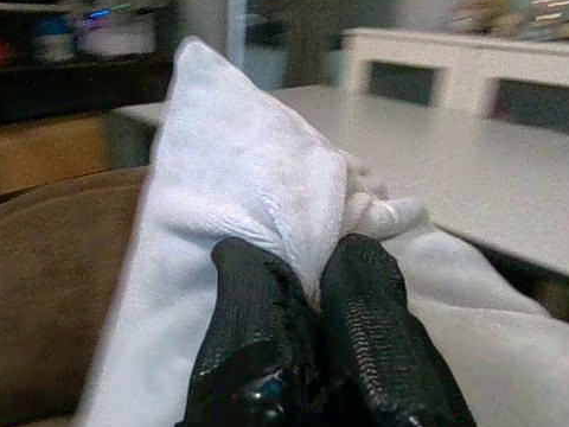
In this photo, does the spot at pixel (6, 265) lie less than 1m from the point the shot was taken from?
Yep
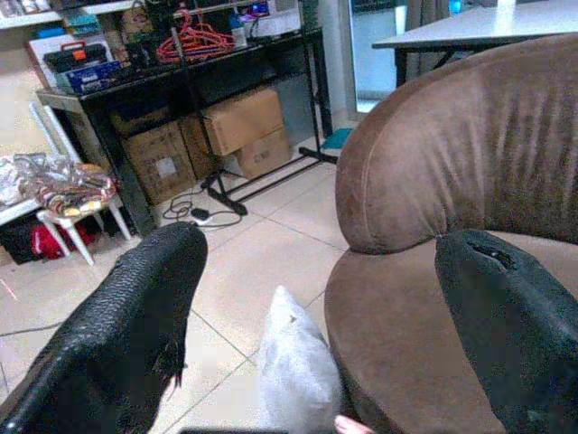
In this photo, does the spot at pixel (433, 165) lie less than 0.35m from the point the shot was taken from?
Nope
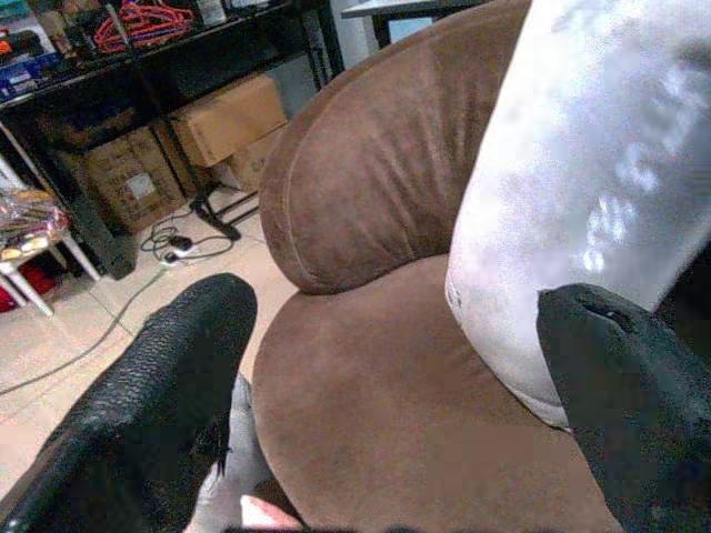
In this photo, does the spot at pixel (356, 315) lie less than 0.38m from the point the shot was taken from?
Nope
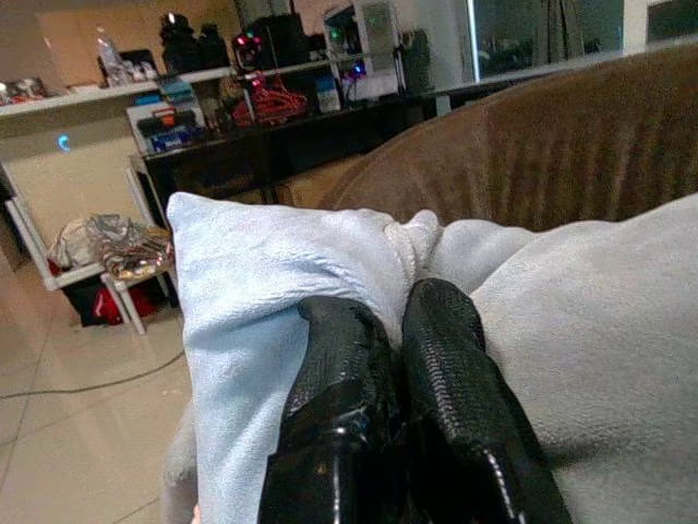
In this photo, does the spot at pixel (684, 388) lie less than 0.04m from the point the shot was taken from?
Nope
